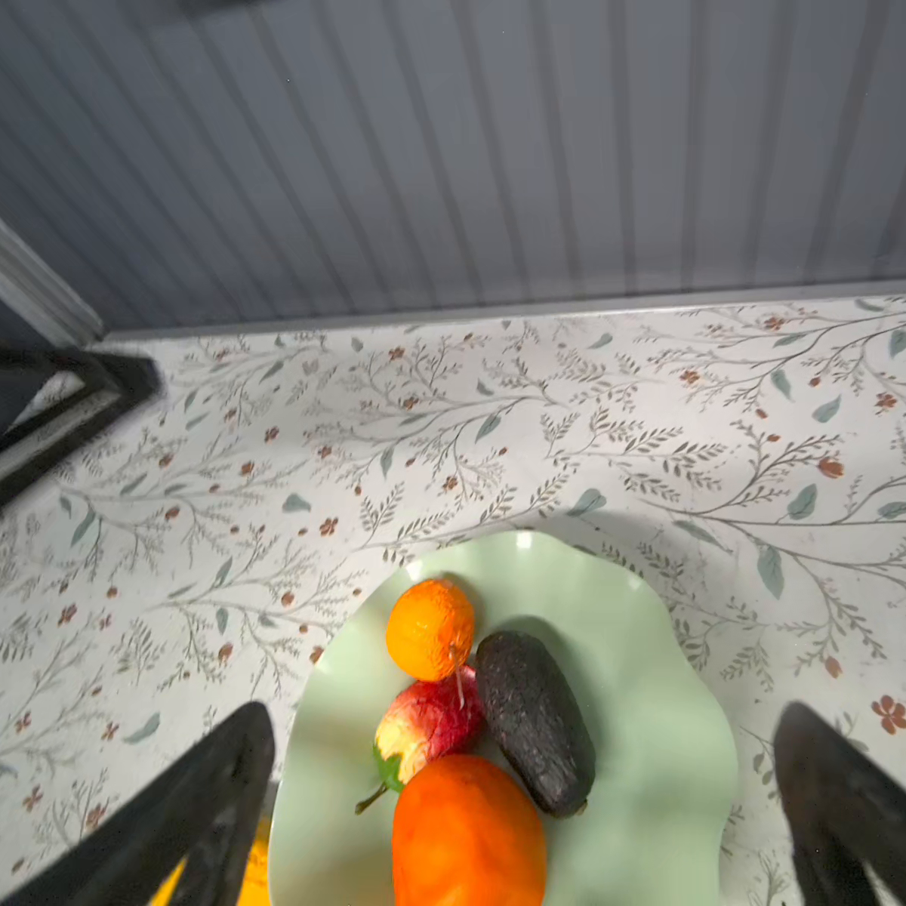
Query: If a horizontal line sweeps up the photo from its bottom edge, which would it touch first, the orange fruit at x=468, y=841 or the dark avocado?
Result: the orange fruit
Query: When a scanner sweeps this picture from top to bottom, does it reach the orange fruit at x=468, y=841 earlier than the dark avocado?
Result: no
